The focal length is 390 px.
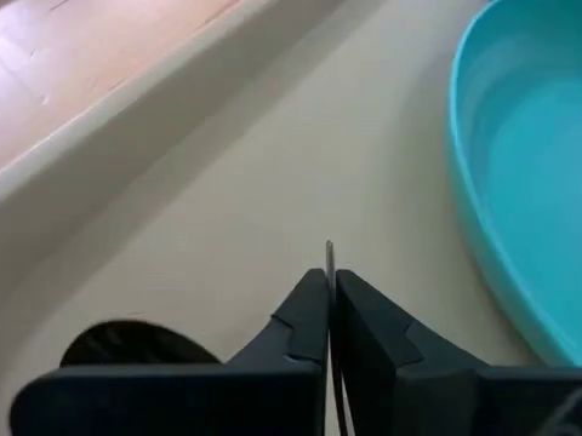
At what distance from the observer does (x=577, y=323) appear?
0.527 feet

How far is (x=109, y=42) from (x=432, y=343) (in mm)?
183

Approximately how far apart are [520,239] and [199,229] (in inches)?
5.47

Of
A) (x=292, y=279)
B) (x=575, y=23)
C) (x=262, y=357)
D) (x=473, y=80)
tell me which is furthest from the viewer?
(x=575, y=23)

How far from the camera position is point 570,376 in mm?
34

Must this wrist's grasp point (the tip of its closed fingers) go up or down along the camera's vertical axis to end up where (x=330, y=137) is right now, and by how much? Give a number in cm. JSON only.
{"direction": "up", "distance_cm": 5.7}

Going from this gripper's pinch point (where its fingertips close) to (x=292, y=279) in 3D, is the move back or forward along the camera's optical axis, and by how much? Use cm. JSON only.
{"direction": "forward", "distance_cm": 4.0}

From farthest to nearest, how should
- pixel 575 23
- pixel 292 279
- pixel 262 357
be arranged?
1. pixel 575 23
2. pixel 292 279
3. pixel 262 357

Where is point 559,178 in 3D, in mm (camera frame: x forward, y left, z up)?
(190, -134, 20)

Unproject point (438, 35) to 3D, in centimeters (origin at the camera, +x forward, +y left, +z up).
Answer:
(22.5, -8.6, 10.6)

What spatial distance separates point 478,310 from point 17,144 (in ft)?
0.635

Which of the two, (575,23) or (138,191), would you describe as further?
(575,23)

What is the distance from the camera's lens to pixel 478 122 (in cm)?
18.6

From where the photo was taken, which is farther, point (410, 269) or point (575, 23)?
point (575, 23)

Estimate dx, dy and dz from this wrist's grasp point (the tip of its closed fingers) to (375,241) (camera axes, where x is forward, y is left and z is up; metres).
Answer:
(0.054, -0.021, 0.010)

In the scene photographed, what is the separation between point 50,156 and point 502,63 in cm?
21.3

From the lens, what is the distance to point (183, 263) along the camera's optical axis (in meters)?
0.144

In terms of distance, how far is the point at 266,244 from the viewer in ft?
0.501

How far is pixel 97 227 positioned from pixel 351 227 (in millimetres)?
97

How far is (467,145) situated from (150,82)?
14.3 centimetres

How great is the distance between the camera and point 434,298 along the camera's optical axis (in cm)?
15.8

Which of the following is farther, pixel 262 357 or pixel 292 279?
pixel 292 279

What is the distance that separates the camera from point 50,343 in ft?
0.415

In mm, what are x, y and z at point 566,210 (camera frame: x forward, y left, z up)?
(184, -133, 4)

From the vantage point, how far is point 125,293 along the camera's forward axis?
136 millimetres

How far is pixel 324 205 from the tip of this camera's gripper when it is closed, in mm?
61

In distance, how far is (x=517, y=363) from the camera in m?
0.152
